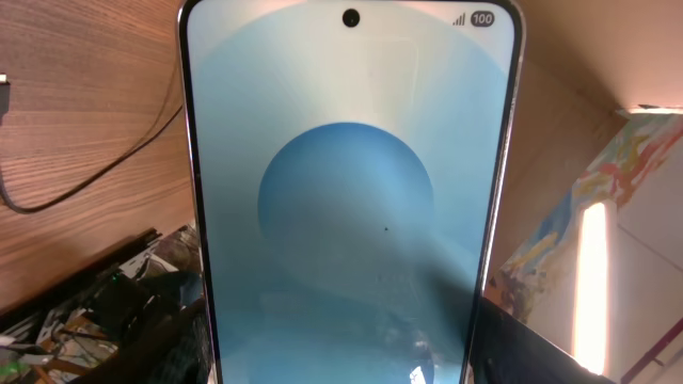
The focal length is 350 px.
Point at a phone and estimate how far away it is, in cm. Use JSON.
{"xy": [349, 94], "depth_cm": 6.6}
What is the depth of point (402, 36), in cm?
6.3
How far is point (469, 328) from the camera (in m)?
0.085
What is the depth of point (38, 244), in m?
0.365
